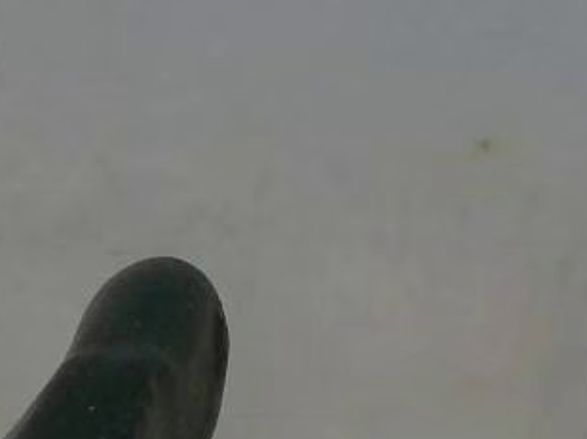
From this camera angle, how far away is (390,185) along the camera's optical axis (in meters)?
0.42

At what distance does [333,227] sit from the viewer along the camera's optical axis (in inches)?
17.22

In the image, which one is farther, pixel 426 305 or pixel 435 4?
pixel 426 305

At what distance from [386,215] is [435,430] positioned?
18.8 centimetres

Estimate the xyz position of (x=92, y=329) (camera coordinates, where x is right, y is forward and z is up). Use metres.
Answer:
(-0.021, 0.085, -0.012)

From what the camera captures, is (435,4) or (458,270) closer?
(435,4)

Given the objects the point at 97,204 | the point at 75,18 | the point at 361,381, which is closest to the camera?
the point at 75,18

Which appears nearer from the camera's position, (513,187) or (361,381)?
(513,187)

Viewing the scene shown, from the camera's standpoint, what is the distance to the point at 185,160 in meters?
0.41

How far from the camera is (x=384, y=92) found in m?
0.39

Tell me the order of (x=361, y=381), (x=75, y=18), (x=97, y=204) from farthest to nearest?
(x=361, y=381) > (x=97, y=204) > (x=75, y=18)

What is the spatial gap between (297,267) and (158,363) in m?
0.38

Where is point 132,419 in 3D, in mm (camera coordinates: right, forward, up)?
(-14, 67, -17)

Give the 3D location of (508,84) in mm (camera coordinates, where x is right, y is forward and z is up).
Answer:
(109, 391, 68)

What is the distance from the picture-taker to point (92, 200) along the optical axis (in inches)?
16.68

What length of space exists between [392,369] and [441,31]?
0.741 feet

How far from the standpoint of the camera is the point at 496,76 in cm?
38.9

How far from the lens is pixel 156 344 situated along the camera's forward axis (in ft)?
0.26

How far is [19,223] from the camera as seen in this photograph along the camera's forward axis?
43.0 centimetres

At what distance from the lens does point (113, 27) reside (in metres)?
0.37

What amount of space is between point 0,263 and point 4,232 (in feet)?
0.07

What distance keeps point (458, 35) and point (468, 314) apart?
182 mm

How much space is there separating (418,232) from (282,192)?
0.271ft
